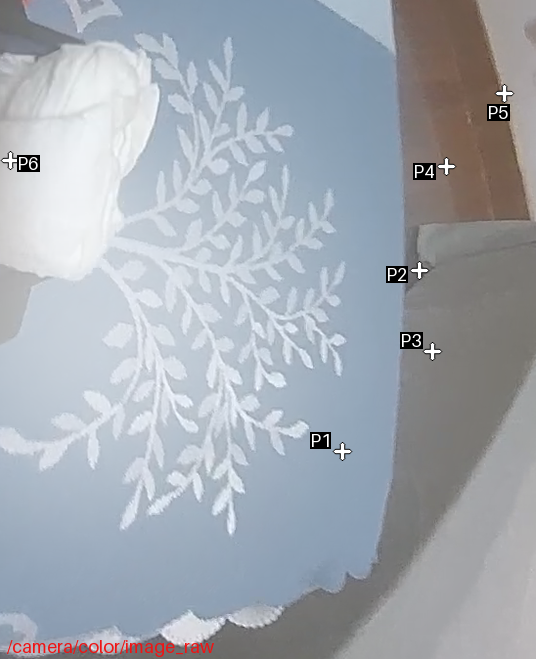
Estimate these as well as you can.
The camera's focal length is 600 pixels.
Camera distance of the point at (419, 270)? around 5.1 feet
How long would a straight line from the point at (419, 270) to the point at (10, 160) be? around 5.0 feet
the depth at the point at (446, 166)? around 6.1 feet
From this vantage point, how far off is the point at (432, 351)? around 3.4 feet
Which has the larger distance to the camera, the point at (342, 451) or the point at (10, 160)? the point at (342, 451)
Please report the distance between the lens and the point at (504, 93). around 6.1 feet
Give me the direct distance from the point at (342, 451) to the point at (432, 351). around 2.5 feet
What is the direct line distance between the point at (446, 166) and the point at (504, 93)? around 1.2 feet
